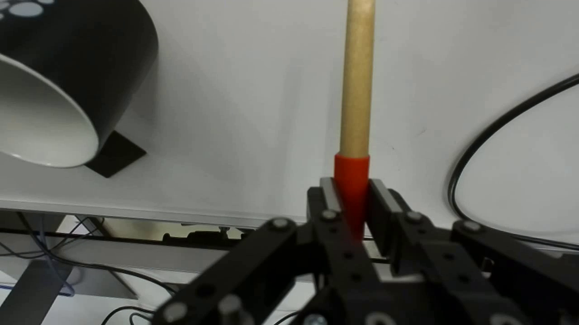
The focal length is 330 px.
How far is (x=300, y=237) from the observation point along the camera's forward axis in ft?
0.405

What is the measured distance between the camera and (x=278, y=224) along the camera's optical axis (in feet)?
0.394

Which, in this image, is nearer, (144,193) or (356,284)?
(356,284)

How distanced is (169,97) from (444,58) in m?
0.225

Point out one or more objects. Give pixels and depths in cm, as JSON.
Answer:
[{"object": "marker", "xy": [355, 119], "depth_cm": 15.7}]

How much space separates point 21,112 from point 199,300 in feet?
0.633

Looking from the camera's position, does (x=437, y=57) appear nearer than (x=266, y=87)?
Yes

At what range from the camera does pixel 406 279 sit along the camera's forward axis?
98 millimetres

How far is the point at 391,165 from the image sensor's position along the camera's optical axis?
0.333 m

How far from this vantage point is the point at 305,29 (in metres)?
0.236

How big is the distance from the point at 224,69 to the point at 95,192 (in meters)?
0.260

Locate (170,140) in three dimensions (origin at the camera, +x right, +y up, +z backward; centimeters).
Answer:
(-11.8, 2.2, -33.0)

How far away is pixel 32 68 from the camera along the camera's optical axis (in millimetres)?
159

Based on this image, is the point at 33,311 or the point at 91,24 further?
the point at 33,311

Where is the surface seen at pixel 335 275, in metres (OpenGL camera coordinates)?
(0.013, -0.031, -0.090)

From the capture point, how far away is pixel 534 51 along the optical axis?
0.773 feet

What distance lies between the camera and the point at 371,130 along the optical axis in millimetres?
302

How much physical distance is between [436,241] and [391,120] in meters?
0.200
